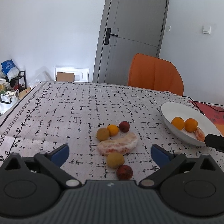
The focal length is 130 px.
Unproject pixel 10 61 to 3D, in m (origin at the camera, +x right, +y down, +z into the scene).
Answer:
(-1.400, -0.714, 1.247)

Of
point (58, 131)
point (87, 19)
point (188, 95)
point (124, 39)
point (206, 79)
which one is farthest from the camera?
point (124, 39)

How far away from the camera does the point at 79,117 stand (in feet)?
0.940

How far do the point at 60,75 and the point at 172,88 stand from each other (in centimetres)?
135.1

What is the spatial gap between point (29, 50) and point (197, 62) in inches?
79.28

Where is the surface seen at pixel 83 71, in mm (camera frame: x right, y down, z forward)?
(-369, -539, 1615)

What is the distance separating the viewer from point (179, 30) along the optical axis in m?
1.145

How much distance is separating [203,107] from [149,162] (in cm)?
57.2

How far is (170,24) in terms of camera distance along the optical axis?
4.247 ft

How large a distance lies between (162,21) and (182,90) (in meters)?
1.284

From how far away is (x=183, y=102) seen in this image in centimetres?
52.1

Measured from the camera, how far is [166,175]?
0.064m

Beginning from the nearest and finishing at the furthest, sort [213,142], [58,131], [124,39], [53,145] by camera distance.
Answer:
[213,142], [53,145], [58,131], [124,39]

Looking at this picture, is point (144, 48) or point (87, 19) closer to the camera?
point (87, 19)

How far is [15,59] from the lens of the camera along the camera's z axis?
1.328m

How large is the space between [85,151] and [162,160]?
0.483ft

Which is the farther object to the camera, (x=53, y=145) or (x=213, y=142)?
(x=53, y=145)

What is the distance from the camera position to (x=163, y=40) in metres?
1.513

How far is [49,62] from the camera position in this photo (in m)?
1.489

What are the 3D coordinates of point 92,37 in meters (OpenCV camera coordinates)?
(-0.245, -0.950, 1.423)

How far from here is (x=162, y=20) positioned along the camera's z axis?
139.0 cm

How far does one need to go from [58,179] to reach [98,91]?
0.416 metres
